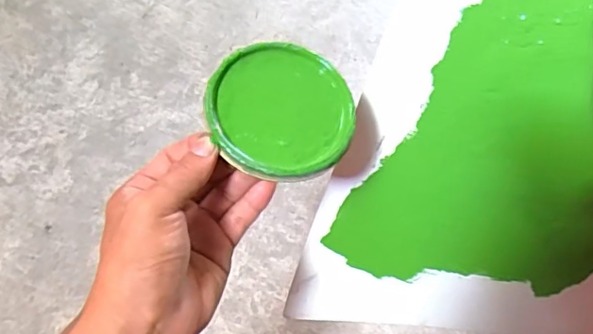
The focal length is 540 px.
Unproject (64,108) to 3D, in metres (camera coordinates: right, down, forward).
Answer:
(-0.320, -0.082, 0.748)

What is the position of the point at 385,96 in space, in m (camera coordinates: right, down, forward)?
(0.065, -0.051, 0.395)

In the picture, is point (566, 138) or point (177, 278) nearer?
point (177, 278)

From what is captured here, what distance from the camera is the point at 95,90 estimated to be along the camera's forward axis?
758 millimetres

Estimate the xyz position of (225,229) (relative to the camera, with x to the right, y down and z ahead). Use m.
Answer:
(-0.046, 0.040, 0.348)

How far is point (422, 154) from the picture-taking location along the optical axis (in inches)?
15.69

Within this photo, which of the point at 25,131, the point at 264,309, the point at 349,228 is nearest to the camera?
the point at 349,228

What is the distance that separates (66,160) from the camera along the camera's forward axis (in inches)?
28.11

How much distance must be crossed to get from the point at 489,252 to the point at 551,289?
0.054m

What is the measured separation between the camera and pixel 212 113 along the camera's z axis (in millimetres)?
330

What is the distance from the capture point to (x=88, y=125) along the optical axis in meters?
0.735

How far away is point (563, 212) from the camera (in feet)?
1.236

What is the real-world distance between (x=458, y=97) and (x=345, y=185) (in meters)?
0.112

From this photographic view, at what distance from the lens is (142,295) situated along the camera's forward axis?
0.923 feet

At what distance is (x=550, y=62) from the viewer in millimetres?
347

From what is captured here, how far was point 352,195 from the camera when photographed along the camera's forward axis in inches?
17.01

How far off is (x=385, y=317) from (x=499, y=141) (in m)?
0.182

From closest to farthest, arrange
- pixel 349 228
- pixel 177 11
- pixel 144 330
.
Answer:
pixel 144 330
pixel 349 228
pixel 177 11

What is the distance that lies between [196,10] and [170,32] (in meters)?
0.054

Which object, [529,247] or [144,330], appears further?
[529,247]

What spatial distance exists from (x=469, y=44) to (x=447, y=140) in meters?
0.069

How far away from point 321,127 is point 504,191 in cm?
14.8

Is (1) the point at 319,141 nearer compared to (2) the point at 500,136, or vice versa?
(1) the point at 319,141
